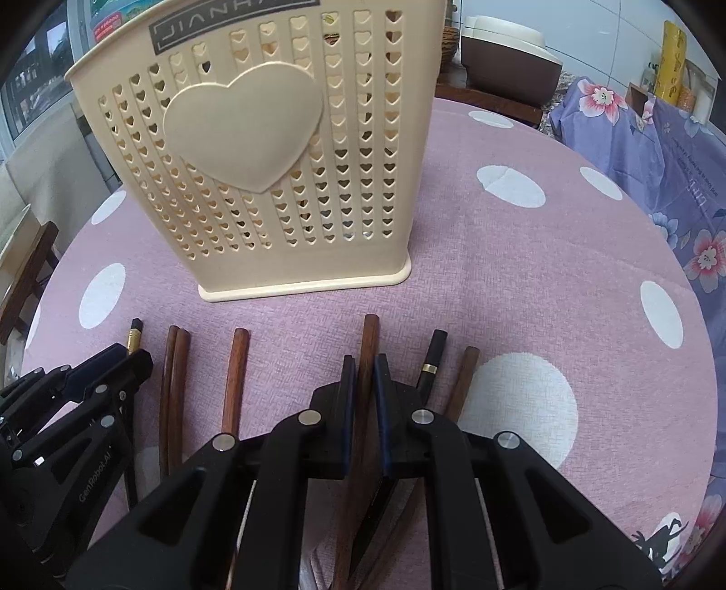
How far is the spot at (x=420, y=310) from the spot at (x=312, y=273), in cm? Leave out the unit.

6.1

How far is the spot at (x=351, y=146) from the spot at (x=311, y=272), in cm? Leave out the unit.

7.6

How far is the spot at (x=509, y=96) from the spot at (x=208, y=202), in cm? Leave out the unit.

62.9

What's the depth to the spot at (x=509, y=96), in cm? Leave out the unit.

42.7

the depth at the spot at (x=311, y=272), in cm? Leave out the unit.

14.8

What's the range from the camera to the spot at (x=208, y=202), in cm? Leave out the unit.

10.1

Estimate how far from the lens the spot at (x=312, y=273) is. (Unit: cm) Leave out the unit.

14.9

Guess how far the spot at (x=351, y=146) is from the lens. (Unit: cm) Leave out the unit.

8.8

